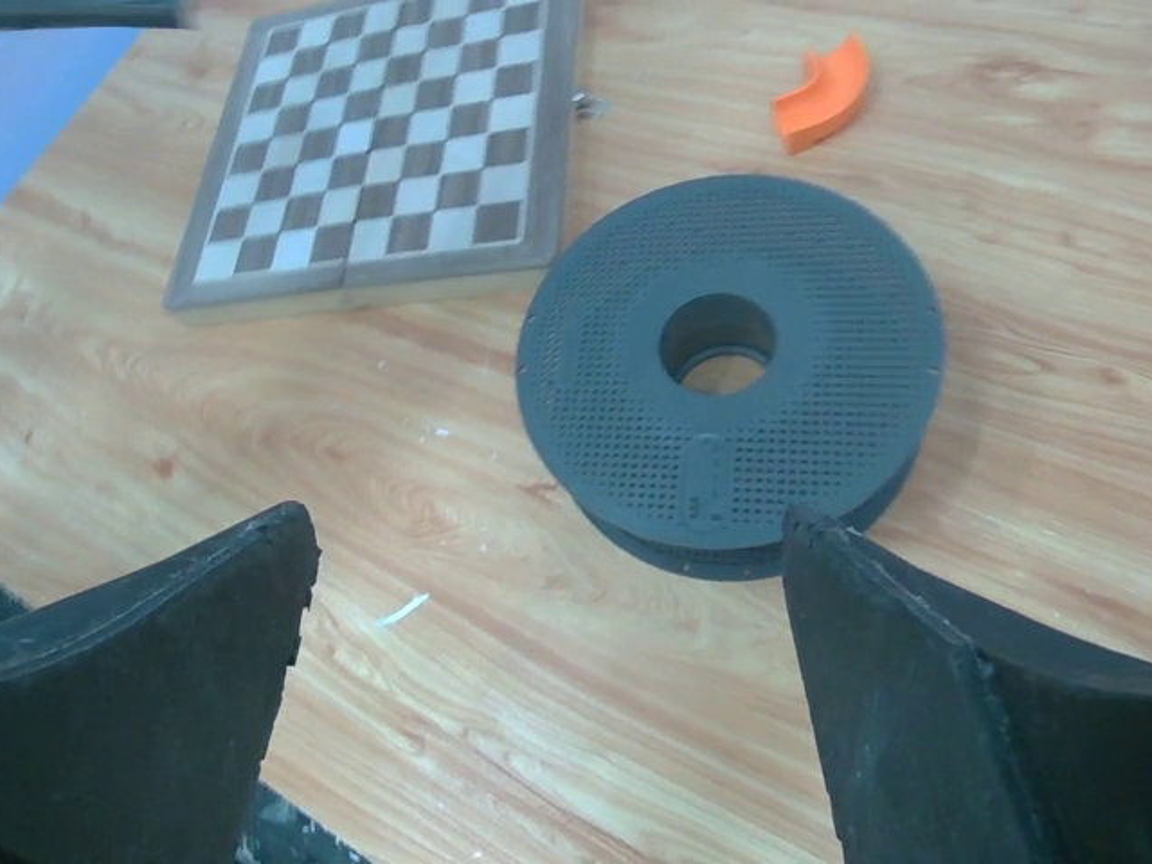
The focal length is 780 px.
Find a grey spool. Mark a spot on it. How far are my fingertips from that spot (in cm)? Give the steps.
Where the fingertips would meet: pixel (539, 521), depth ~ 14.9 cm
Grey spool: pixel (738, 265), depth ~ 37.9 cm
Forward = object depth - fingertip depth = 37.9 - 14.9 = 23.0 cm
Right of the fingertips ~ 8.9 cm
Down from the fingertips ~ -9.8 cm
Total distance = sqrt(forward**2 + right**2 + down**2) = sqrt(23.0**2 + 8.9**2 + (-9.8)**2) = 26.5 cm
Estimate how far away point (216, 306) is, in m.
0.53
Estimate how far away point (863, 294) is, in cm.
35.5
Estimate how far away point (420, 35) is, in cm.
58.0
